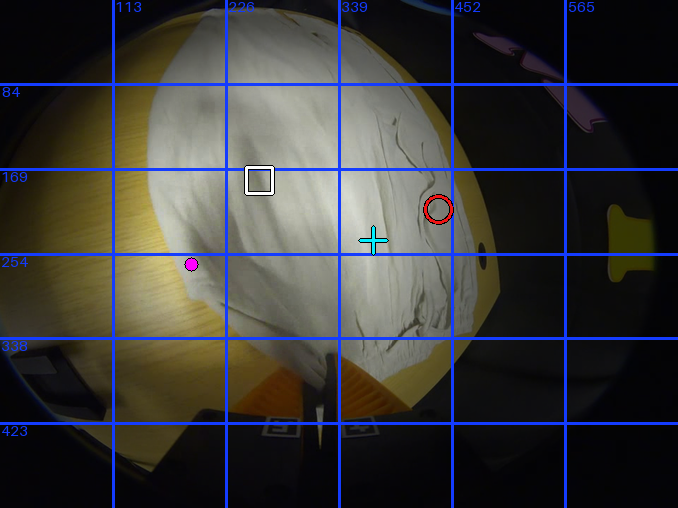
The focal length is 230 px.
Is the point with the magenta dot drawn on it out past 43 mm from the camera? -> yes
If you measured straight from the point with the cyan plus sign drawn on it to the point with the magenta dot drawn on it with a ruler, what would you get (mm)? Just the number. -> 132
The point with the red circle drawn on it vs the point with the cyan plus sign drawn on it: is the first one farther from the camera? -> yes
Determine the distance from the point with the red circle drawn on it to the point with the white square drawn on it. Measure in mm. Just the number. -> 217
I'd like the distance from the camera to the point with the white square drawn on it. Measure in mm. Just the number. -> 131
